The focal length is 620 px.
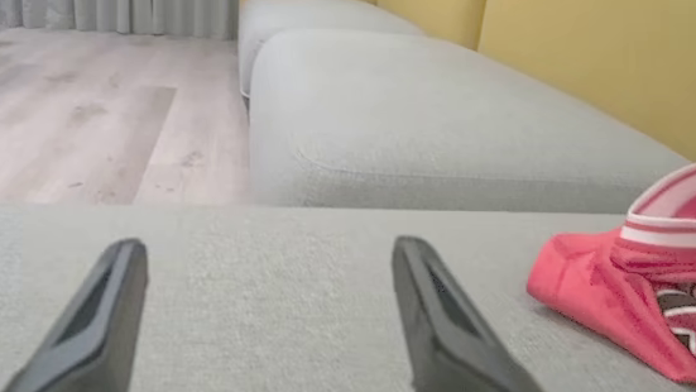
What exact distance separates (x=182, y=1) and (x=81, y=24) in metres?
0.600

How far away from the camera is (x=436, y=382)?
0.086 m

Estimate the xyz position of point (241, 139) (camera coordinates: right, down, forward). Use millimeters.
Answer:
(-317, -168, 1830)

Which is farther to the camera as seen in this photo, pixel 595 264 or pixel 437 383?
pixel 595 264

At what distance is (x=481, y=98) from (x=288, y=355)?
0.731 metres

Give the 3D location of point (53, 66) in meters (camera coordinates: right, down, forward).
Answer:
(-1.240, -0.551, 2.487)

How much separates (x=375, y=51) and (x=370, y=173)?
2.127ft

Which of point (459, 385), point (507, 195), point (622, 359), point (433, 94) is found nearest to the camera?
point (459, 385)

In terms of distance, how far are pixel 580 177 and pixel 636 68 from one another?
1.380ft

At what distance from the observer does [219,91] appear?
2.346m

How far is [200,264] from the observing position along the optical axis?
365 millimetres

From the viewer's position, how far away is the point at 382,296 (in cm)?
35.1

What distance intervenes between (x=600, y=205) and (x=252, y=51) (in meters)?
1.388

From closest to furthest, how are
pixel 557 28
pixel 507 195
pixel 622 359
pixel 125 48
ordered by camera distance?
pixel 622 359 → pixel 507 195 → pixel 557 28 → pixel 125 48

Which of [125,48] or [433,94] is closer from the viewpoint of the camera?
[433,94]

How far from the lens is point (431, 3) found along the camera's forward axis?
2.070m

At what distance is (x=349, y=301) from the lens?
342 millimetres

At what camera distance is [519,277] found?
394 millimetres

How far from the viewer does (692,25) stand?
96.2 centimetres

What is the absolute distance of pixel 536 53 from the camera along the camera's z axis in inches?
55.95

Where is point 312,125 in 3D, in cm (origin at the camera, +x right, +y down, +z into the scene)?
(-4.7, -9.1, 80.8)

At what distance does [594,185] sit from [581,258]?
42.3 centimetres

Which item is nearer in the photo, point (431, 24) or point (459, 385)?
point (459, 385)
